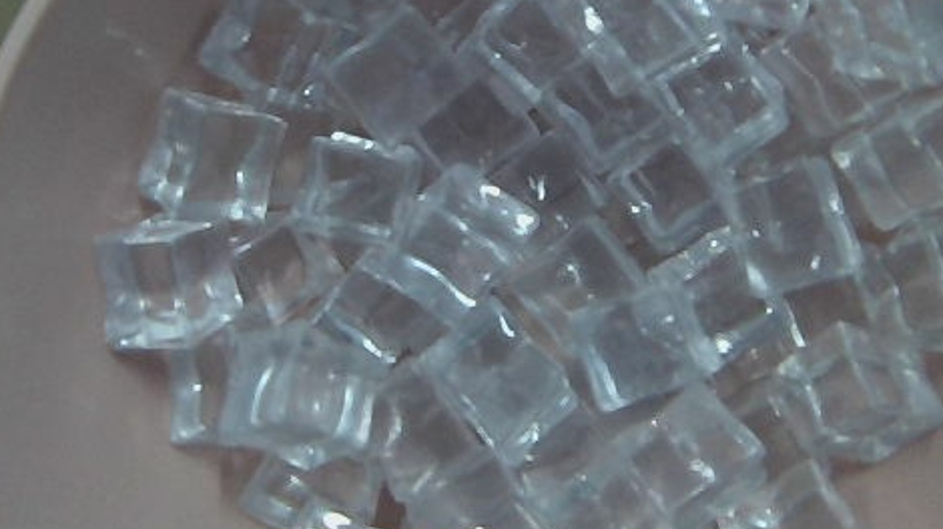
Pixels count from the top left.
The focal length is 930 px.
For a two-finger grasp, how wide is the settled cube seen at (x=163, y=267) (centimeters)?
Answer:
2.5cm.
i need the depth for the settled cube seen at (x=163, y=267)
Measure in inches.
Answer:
7.4in.
